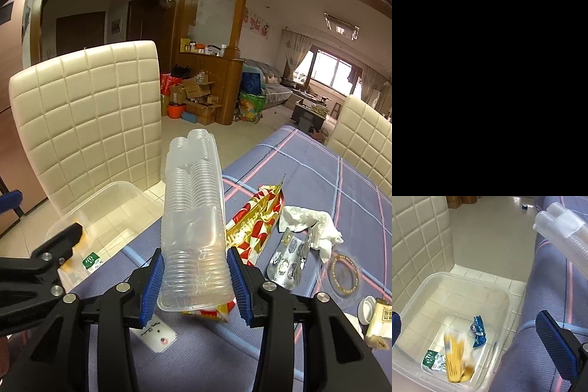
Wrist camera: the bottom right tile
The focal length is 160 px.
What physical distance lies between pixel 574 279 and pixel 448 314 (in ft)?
1.311

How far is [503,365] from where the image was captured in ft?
0.585

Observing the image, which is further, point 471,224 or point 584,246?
point 471,224

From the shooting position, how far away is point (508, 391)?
0.139 metres

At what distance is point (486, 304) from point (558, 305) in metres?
0.312

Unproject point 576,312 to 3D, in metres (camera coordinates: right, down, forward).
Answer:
(0.104, 0.026, 0.178)

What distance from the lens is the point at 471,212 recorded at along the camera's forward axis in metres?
1.887

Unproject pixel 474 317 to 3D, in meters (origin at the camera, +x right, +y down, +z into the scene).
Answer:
(-0.043, 0.067, 0.462)

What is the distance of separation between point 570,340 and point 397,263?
1.309 feet

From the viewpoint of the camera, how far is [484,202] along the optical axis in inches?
82.10

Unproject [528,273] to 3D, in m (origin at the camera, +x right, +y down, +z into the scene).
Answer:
(0.311, -0.160, 1.285)

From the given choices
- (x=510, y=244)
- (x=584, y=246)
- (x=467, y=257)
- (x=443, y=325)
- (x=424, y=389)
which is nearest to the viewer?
(x=584, y=246)

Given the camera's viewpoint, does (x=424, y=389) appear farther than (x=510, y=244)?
No

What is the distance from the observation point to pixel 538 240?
1.067 feet

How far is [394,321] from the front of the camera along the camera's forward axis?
3.72 inches

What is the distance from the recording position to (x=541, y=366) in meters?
0.143

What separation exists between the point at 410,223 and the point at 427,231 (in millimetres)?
72

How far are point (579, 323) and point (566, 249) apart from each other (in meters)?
0.085

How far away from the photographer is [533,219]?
182.7cm

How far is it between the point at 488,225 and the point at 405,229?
1494 mm

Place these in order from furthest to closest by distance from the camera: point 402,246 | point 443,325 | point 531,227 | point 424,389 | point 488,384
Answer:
point 531,227 > point 424,389 > point 443,325 > point 402,246 > point 488,384

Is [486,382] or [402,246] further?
[402,246]

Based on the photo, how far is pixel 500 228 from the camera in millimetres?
1671
